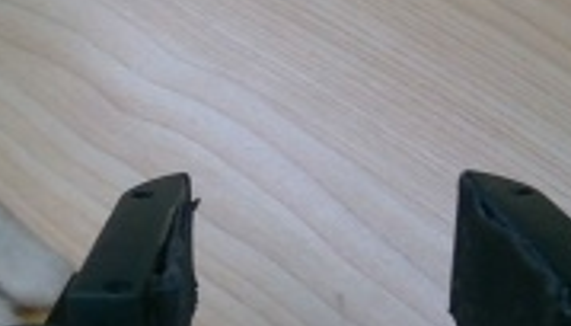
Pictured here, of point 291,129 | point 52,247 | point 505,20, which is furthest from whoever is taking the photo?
point 505,20

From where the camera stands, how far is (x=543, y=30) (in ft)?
0.804

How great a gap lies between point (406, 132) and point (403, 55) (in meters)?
0.031

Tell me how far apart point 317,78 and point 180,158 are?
0.177ft

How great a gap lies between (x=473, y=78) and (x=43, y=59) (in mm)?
148

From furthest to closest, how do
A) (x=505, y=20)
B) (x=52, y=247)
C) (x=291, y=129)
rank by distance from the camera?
(x=505, y=20) → (x=291, y=129) → (x=52, y=247)

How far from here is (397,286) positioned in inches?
7.84

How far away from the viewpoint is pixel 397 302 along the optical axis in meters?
0.197

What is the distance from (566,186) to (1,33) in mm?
197

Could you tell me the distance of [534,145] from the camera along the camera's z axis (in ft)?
0.729

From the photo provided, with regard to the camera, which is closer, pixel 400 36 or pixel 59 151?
pixel 59 151

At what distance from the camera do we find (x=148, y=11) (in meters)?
0.250

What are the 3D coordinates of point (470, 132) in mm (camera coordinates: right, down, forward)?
(59, -10, 224)

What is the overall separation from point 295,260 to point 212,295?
26 mm

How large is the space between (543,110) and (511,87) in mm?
13

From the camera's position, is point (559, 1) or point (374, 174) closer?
point (374, 174)

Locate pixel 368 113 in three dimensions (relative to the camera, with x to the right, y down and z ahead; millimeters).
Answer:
(27, -16, 228)

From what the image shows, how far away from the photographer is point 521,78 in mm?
235

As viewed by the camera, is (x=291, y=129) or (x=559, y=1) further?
(x=559, y=1)

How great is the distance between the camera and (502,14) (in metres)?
0.249

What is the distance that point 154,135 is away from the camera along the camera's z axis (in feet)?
0.734

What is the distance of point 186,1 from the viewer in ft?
0.827

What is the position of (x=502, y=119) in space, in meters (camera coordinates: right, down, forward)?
(0.070, -0.014, 0.227)
